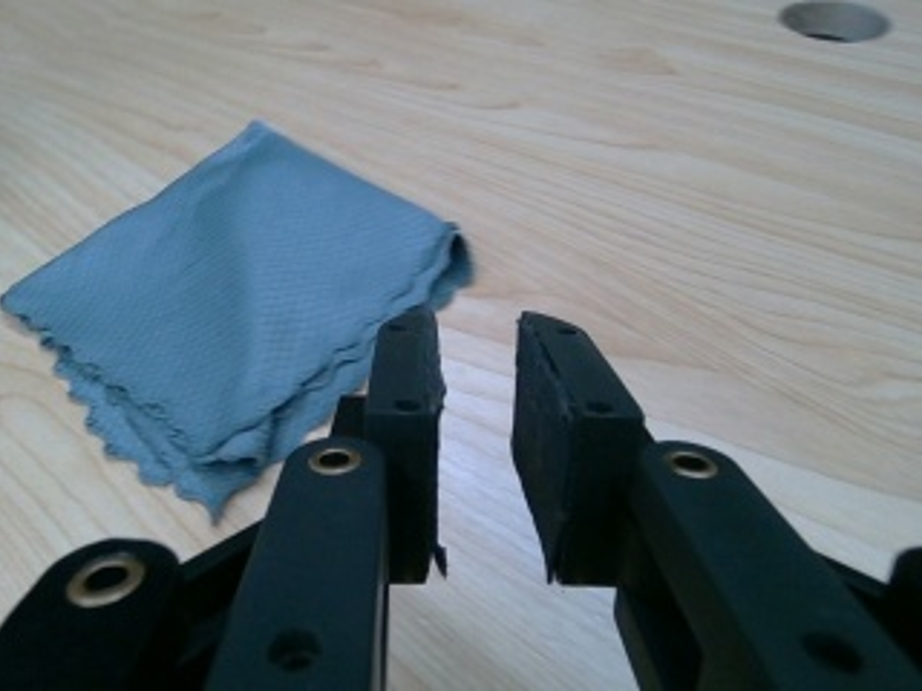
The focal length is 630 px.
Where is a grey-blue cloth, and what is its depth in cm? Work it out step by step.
Location: (208, 312)
Edges: (88, 425), (361, 181)
Apparent size = √((361 − 88)² + (425 − 181)²) = 366 px
Actual size ≈ 12.3 cm
Depth = focal length × actual size / apparent size = 630 × 12.3 / 366 = 21.2 cm
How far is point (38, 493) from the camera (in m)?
0.166
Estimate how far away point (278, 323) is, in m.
0.195
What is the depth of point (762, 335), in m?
0.183
